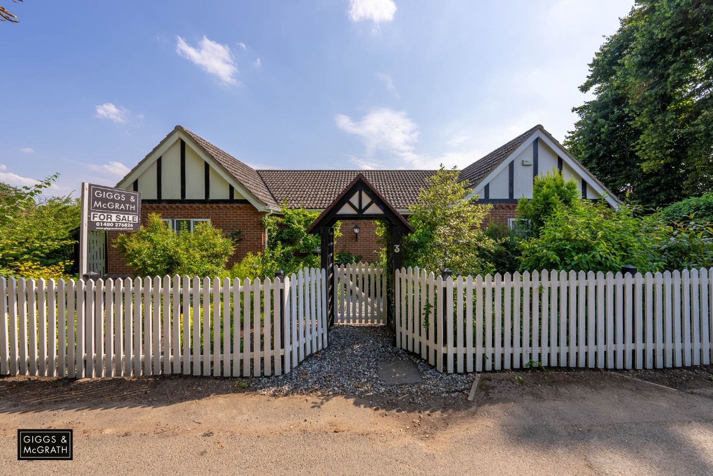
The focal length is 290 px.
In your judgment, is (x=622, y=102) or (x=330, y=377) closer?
(x=330, y=377)

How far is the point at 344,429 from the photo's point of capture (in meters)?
3.17

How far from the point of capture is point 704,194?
10203mm

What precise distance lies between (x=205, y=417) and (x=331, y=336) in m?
2.94

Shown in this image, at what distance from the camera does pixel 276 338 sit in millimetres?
4402

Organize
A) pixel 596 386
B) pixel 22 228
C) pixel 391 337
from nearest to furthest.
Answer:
pixel 596 386 → pixel 391 337 → pixel 22 228

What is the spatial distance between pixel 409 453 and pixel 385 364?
201cm

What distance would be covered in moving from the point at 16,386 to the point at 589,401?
7790 mm

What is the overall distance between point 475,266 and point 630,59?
19523 millimetres

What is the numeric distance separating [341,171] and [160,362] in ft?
49.7

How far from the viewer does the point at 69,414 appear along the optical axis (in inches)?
134

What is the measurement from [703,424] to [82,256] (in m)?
8.78

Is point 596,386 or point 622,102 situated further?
point 622,102

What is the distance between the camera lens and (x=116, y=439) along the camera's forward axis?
9.85ft

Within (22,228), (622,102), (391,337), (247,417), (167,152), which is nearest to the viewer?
(247,417)

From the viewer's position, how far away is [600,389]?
393 cm

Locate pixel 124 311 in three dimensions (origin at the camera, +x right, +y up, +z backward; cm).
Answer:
(-369, -116, -453)

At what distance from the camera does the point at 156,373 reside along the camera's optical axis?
4289 millimetres

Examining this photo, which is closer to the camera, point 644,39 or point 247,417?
point 247,417

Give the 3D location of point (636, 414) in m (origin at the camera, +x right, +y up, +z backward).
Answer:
(3.31, -2.09, -3.38)

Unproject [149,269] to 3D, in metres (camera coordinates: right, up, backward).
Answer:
(-5.51, -0.84, -7.61)

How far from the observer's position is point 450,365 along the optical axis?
14.6 ft

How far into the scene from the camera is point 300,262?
9.58m
